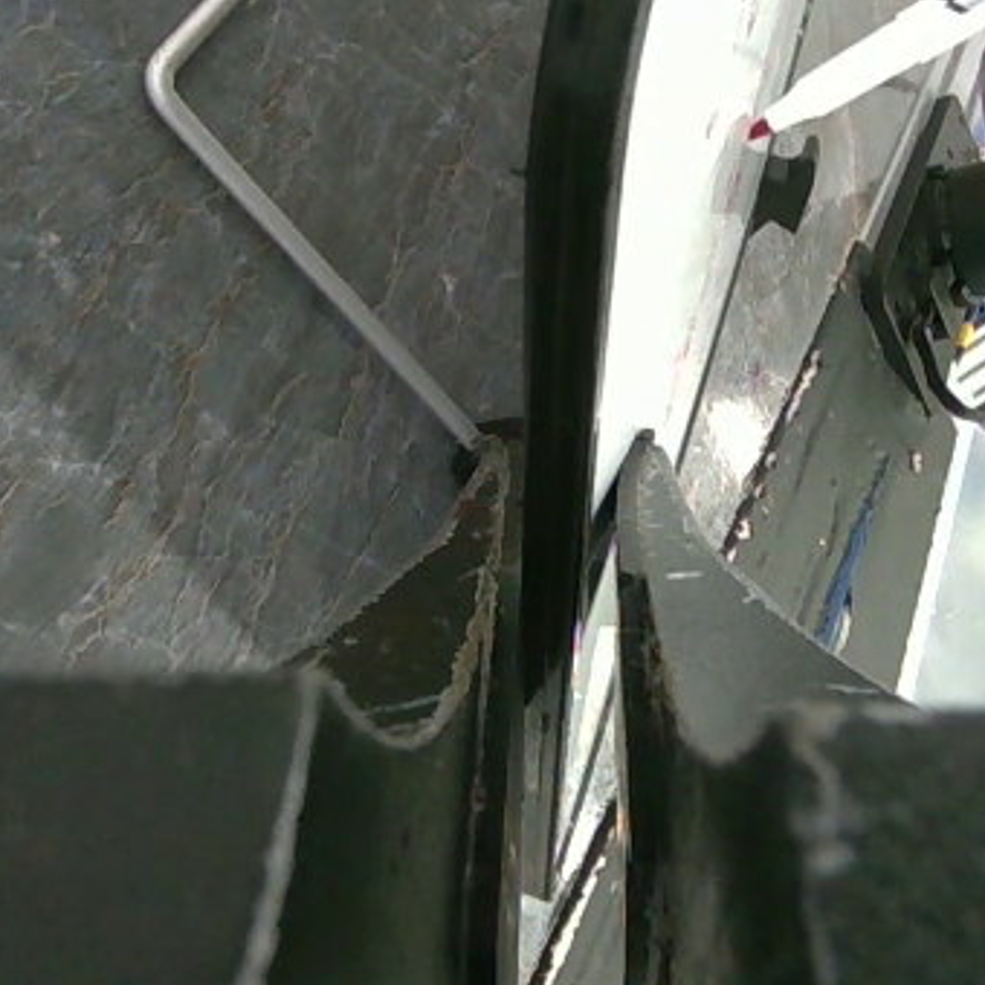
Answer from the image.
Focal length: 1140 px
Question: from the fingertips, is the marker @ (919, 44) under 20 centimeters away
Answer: Yes.

